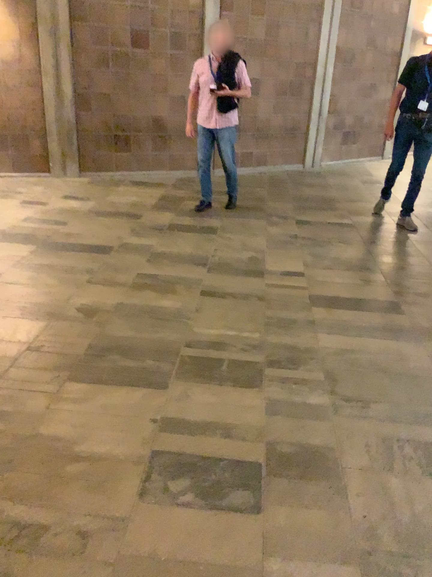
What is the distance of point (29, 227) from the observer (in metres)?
4.41

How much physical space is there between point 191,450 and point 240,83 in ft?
12.7

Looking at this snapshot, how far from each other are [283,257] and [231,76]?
6.48 ft

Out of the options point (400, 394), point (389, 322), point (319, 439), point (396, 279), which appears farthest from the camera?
point (396, 279)

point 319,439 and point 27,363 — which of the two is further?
point 27,363

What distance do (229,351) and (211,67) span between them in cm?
326

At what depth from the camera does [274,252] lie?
4102 mm

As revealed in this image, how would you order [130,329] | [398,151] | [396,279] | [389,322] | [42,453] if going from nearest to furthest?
[42,453] < [130,329] < [389,322] < [396,279] < [398,151]

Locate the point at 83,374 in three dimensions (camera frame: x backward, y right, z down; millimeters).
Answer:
(-2375, -654, 455)

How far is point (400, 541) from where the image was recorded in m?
1.59

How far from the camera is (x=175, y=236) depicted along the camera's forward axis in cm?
437

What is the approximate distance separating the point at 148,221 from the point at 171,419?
2.95 meters

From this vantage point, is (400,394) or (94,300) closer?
(400,394)

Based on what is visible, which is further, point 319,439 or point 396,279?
point 396,279

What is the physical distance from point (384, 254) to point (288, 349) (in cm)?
194

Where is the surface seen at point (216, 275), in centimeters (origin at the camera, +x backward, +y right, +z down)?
(-361, 1, -5)

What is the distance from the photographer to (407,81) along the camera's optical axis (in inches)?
182

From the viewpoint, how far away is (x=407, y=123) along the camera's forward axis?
15.5 feet

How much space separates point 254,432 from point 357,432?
45cm

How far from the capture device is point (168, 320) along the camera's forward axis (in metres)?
2.93

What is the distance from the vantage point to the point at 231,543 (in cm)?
156

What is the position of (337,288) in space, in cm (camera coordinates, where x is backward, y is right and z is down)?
(-347, 89, 5)

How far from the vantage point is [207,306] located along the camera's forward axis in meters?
3.12
